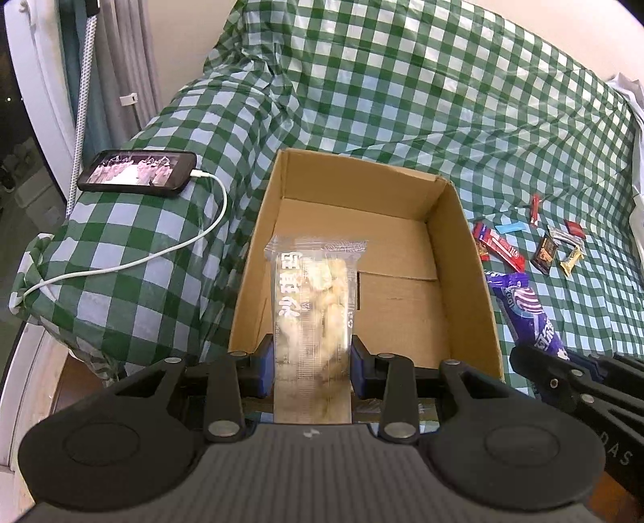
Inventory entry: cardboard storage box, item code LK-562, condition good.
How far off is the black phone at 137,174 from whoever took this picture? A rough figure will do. 30 centimetres.
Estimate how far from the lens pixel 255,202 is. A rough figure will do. 52 centimetres.
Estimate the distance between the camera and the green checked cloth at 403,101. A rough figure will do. 57 centimetres.
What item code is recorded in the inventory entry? LK-562
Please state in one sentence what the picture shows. The picture shows a black gripper holding a clear snack packet over an open cardboard box on a green and white checked cloth.
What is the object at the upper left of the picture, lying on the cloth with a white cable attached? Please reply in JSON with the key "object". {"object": "phone"}
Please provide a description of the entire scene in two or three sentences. A black gripper holds a clear packet of pale snack pieces in front of an open cardboard box. The box rests on a green and white checked cloth, with several small wrapped items and a purple packet to its right. To the left, a phone with its screen lit is connected to a white cable.
